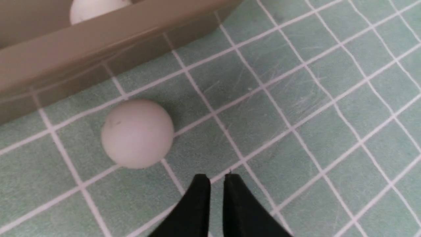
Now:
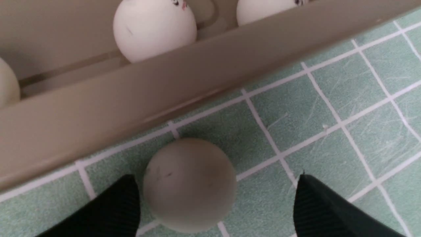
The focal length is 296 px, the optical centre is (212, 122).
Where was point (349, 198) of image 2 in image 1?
[269, 141]
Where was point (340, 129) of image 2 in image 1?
[262, 90]
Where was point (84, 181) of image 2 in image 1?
[55, 141]
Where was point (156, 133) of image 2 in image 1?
[111, 102]
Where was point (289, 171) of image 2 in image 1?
[221, 124]
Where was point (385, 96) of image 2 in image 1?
[300, 62]
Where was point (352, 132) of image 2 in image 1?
[272, 92]
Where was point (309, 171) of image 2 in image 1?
[237, 123]
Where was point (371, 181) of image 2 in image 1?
[287, 128]
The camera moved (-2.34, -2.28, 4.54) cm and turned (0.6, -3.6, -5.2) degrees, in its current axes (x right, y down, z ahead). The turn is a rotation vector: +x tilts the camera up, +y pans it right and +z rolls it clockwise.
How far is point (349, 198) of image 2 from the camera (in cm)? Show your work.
Match in image 1: (269, 141)
Lens distortion: small
Without the rotation = (269, 141) rotated by (-0.6, 3.6, 5.2) degrees = (286, 150)
Shift in x = 286 - 349 = -63 px
Pixels from centre = 286 - 212 = 74 px
Depth = (focal length · move right - pixels from centre · move ahead) / shift = (296 · (-2.34) - 74 · 4.54) / (-63) = (-692.64 - 335.96) / (-63) = -1028.6 / (-63) = 16.3 cm
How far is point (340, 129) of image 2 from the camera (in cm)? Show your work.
Match in image 1: (262, 90)
Lens distortion: small
Without the rotation = (262, 90) rotated by (-0.6, 3.6, 5.2) degrees = (284, 98)
Shift in x = 284 - 340 = -56 px
Pixels from centre = 284 - 212 = 72 px
Depth = (focal length · move right - pixels from centre · move ahead) / shift = (296 · (-2.34) - 72 · 4.54) / (-56) = (-692.64 - 326.88) / (-56) = -1019.52 / (-56) = 18.2 cm
